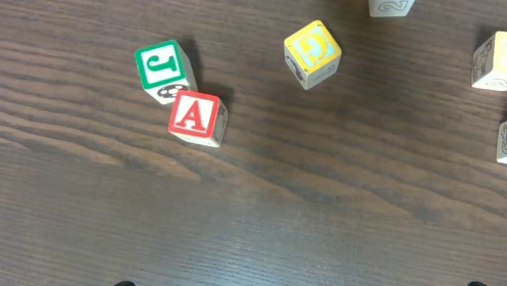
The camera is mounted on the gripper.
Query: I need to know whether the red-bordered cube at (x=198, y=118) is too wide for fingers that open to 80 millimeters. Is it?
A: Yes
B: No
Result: B
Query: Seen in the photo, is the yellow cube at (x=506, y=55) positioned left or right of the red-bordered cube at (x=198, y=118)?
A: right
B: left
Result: A
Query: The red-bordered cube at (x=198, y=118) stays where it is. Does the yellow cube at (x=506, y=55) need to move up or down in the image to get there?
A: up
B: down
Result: B
